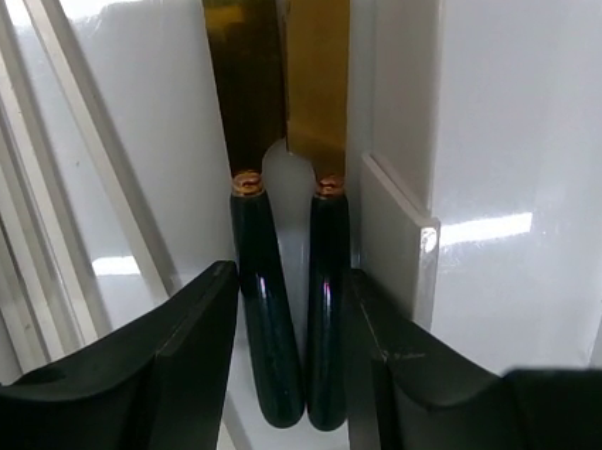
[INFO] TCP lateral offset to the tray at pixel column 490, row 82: Right 5 centimetres
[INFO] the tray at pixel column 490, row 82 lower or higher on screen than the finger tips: Higher
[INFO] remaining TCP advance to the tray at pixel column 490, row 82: 3 centimetres
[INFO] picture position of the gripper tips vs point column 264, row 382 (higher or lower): Higher
